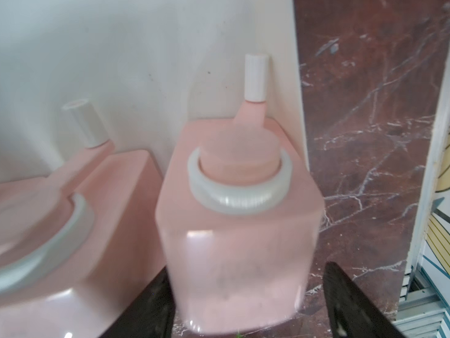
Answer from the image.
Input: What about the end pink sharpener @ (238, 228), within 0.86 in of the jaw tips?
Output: No.
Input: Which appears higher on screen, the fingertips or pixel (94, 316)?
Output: The fingertips.
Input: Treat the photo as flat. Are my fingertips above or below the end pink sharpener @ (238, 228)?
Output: Below.
